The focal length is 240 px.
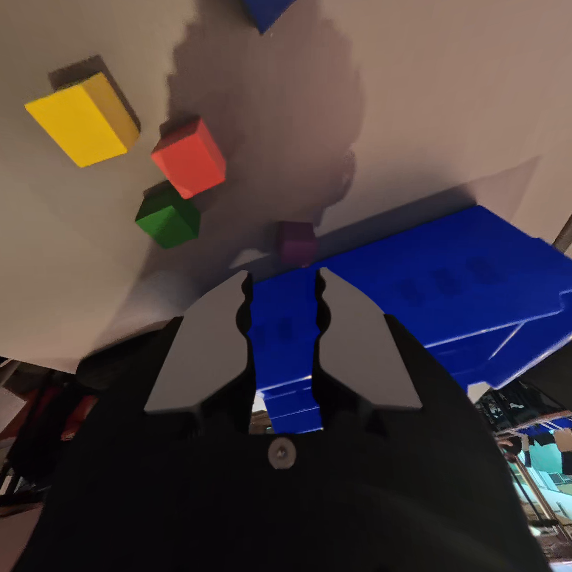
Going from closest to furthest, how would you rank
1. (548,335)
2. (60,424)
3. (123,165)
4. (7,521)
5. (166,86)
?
1. (166,86)
2. (123,165)
3. (548,335)
4. (7,521)
5. (60,424)

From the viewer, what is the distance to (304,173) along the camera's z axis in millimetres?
156

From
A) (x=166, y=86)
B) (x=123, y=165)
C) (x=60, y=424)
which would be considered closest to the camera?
(x=166, y=86)

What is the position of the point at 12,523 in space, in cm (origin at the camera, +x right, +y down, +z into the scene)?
(-47.3, 41.2, 41.6)

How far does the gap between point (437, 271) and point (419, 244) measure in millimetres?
31

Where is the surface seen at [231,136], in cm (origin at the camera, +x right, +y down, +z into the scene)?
(-3.0, -8.3, 13.3)

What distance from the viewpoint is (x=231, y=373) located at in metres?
0.072

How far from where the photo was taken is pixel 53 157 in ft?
0.422

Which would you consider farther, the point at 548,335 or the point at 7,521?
the point at 7,521

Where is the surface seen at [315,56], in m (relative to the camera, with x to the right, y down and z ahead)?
(0.014, -0.108, 0.113)

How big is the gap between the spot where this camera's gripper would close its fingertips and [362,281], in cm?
7.2

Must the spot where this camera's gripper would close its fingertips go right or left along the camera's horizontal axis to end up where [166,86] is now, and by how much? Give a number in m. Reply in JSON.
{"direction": "left", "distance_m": 0.056}

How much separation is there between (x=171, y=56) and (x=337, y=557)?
17.0 cm

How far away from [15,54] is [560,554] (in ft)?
23.747

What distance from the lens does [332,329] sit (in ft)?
0.287

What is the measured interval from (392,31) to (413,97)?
0.109 ft

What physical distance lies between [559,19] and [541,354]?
8.48 inches

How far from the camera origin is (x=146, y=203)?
0.477ft

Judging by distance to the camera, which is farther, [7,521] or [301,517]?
[7,521]

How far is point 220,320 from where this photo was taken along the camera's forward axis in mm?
93

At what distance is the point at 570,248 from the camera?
263mm

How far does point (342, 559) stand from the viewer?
0.038 meters

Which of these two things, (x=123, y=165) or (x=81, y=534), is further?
(x=123, y=165)

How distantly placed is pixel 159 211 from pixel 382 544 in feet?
0.503

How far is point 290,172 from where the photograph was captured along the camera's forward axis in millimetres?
154

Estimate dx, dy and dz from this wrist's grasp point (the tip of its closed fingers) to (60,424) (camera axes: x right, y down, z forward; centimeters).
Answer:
(-128.1, 79.6, 121.9)

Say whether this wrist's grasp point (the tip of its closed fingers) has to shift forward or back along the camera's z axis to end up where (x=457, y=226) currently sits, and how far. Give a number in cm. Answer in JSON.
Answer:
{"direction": "forward", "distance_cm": 4.0}
